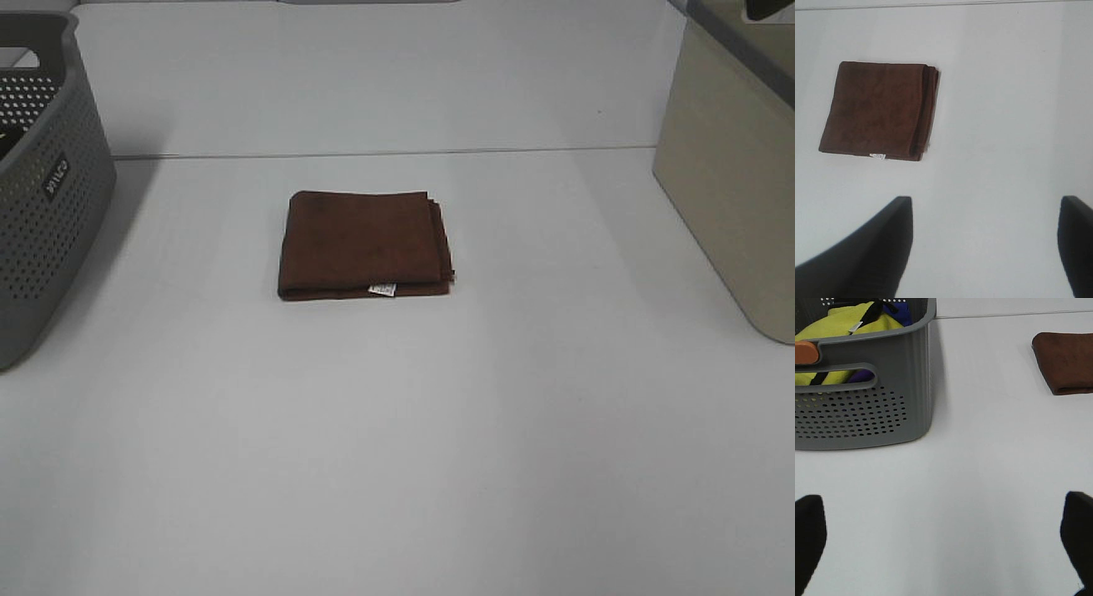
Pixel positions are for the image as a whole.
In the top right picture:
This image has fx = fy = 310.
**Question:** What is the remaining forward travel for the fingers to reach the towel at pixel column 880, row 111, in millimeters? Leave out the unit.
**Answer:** 366

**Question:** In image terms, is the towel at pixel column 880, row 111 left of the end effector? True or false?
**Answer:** true

